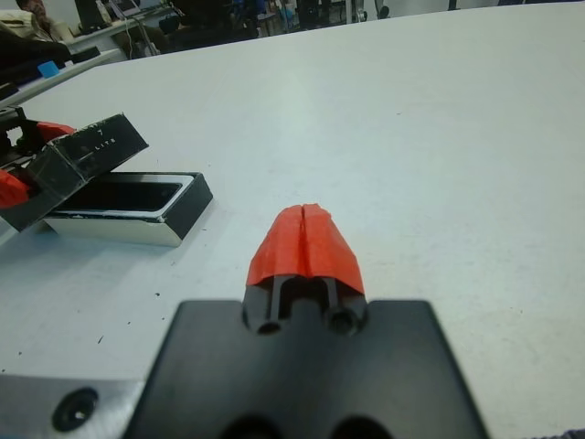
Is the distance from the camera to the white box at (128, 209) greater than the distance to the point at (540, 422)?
Yes
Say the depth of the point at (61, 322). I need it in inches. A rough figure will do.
The depth is 6 in.
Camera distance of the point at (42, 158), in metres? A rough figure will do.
0.16 m, roughly.
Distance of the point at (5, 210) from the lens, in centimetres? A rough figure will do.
Close to 18 cm.
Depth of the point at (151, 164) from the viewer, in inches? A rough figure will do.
Its depth is about 10 in.
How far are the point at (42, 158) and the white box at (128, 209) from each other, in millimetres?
I'd say 53 mm.
